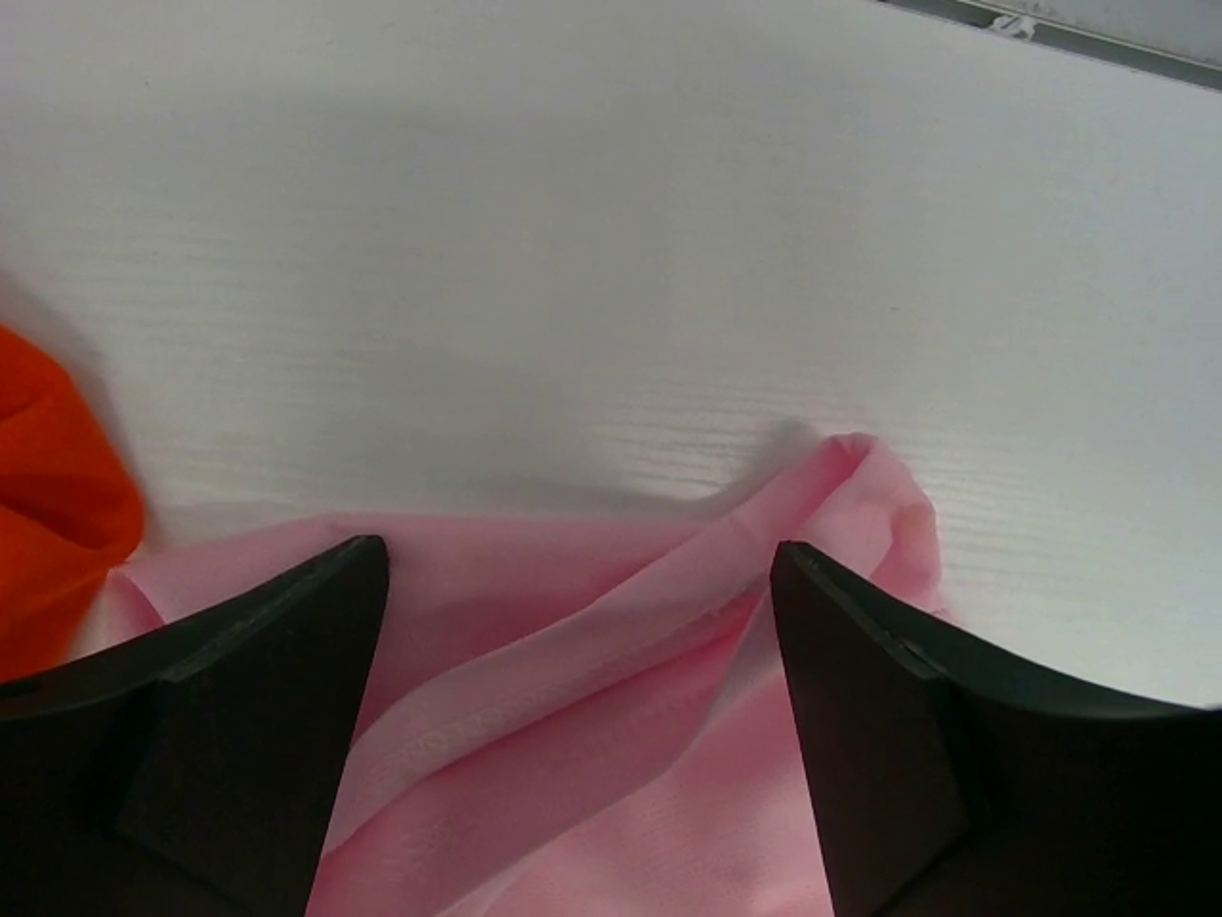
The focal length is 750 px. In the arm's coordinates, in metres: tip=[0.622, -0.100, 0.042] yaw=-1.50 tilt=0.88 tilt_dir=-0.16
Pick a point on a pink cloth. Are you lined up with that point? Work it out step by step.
Pink cloth: at (575, 746)
Going straight down, the gripper lands at: (571, 552)
Error right in the image: about 0.000 m
Error up in the image: about -0.040 m
Image right, in the arm's axes = (cos(yaw), sin(yaw)) = (cos(-1.50), sin(-1.50)) = (0.071, -0.997)
Image up, in the arm's axes = (-sin(yaw), cos(yaw)) = (0.997, 0.071)
Move = error right * image right + error up * image up = 0.000 * (0.071, -0.997) + (-0.040) * (0.997, 0.071) = (-0.040, -0.003) m
New position = tip + move = (0.622, -0.100) + (-0.040, -0.003) = (0.582, -0.103) m
Length of the move = sqrt((-0.040)^2 + (-0.003)^2) = 0.040 m
Lined up (within 0.02 m)? 0.040 >= 0.02, so no
